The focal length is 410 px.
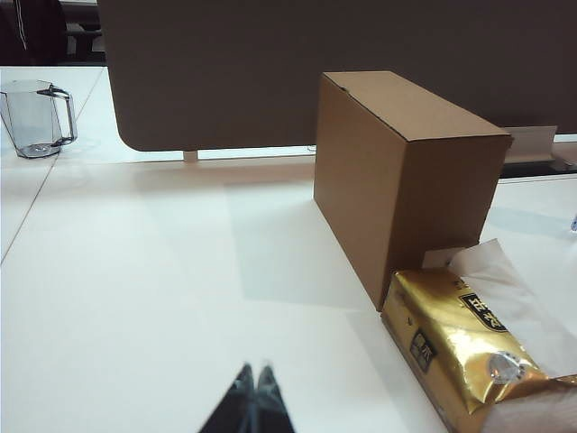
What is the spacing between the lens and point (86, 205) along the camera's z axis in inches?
20.86

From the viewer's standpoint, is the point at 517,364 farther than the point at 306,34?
No

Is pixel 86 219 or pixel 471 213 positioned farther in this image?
pixel 86 219

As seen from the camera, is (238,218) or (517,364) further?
(238,218)

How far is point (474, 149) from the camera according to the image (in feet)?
1.053

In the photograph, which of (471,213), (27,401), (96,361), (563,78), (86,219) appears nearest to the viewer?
(27,401)

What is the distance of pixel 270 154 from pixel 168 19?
0.261 metres

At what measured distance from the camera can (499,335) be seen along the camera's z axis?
28.6 cm

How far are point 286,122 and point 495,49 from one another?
1.194ft

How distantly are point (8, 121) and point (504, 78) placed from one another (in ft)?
2.613

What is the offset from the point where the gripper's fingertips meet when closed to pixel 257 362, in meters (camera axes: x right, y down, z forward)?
(-0.022, 0.079, 0.237)

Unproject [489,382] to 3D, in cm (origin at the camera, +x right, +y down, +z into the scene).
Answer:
(12.3, 10.5, 26.1)

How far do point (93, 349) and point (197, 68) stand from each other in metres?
0.406

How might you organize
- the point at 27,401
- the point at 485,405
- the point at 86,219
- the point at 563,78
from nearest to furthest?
the point at 485,405, the point at 27,401, the point at 86,219, the point at 563,78

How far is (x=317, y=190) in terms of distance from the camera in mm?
558

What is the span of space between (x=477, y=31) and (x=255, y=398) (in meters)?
0.635

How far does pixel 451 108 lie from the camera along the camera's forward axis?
1.232ft

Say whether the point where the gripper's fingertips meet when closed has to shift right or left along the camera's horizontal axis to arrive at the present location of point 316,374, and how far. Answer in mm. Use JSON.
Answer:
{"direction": "right", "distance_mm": 26}

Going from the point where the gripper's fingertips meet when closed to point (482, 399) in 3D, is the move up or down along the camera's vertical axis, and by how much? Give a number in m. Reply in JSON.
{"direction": "down", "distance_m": 0.075}

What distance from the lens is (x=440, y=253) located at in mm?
368

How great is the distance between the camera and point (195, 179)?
0.616 metres

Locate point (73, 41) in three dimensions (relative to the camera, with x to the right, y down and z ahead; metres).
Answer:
(-1.505, -1.187, 2.777)

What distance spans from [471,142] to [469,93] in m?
0.451

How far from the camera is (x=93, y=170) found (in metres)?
0.619

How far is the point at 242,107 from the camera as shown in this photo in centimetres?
62.8

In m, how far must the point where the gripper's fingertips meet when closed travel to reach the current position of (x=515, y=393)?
0.225

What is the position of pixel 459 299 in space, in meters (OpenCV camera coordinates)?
(0.126, 0.063, 0.317)
